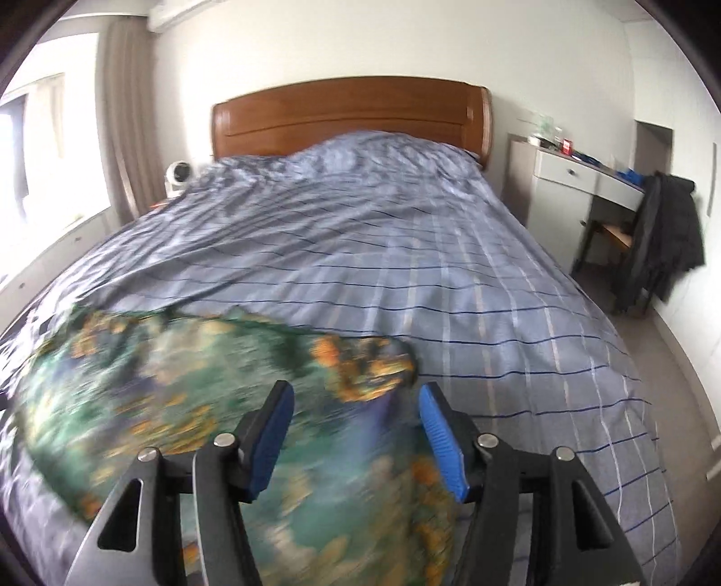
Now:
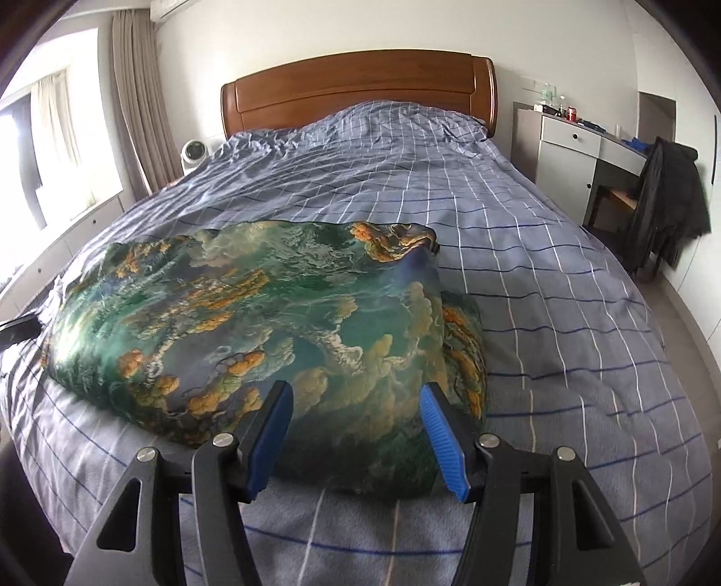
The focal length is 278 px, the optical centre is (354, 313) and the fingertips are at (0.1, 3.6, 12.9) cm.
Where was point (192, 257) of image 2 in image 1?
[141, 358]
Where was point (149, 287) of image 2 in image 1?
[99, 398]
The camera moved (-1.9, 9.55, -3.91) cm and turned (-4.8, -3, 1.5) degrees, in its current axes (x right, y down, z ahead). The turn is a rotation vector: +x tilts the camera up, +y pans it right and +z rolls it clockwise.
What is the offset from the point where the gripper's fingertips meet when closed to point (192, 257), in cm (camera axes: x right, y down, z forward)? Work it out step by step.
Match in image 1: (141, 358)
Lens distortion: too large to triangulate
Depth ≈ 27.2 cm
Right of the camera ≈ -18.4 cm
Down from the camera ≈ -6.3 cm
From the fingertips = (right, down, depth) - fingertips = (-18.4, -6.3, 27.2) - (0.1, 3.6, 12.9) = (-18.5, -9.9, 14.3) cm
Between the fingers? no
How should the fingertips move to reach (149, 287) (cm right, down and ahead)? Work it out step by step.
Match in image 1: (99, 398)
Lens distortion: too large to triangulate
Depth ≈ 22.9 cm
Right of the camera ≈ -21.1 cm
Down from the camera ≈ -2.6 cm
From the fingertips = (right, down, depth) - fingertips = (-21.1, -2.6, 22.9) - (0.1, 3.6, 12.9) = (-21.2, -6.2, 10.0) cm
Between the fingers? no
